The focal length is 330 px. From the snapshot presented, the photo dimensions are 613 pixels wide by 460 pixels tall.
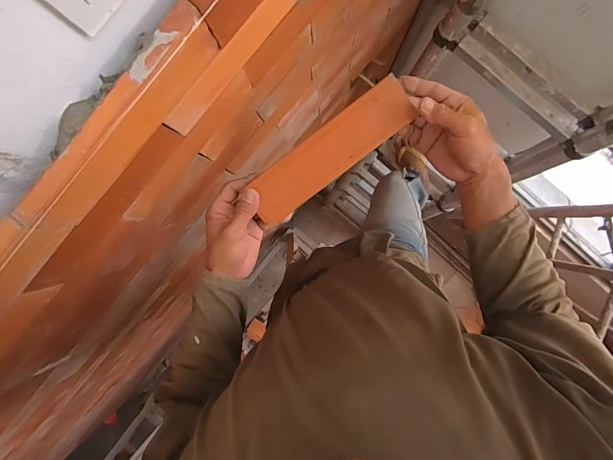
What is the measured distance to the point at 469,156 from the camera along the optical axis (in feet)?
1.267

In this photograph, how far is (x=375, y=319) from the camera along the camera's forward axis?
303mm

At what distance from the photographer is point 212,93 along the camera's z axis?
1.206 ft

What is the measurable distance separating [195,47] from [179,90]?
0.042 m

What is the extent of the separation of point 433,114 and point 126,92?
0.313 meters

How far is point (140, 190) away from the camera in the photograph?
1.294 ft

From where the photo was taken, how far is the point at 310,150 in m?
0.392

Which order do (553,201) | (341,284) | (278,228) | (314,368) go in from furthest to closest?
(278,228) → (553,201) → (341,284) → (314,368)

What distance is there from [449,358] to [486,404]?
0.036m

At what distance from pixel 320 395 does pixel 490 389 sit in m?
0.118

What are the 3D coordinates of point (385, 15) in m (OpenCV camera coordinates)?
(0.171, -0.466, 0.706)

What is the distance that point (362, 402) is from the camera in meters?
0.227

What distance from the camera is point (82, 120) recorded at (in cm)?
26.9

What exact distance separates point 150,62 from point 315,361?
28.0 centimetres

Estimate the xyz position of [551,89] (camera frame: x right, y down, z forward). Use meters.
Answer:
(0.570, -0.327, 0.756)

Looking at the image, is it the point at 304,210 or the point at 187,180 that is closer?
the point at 187,180

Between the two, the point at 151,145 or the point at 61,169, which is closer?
the point at 61,169

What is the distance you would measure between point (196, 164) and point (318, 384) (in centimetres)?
35.3

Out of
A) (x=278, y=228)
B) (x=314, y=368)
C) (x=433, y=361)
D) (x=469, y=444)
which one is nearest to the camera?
(x=469, y=444)

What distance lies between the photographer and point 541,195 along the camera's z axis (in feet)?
5.280

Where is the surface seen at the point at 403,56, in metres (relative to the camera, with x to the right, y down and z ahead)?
(0.328, -0.588, 1.104)

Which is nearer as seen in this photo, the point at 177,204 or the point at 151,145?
the point at 151,145

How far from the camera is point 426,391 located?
224mm
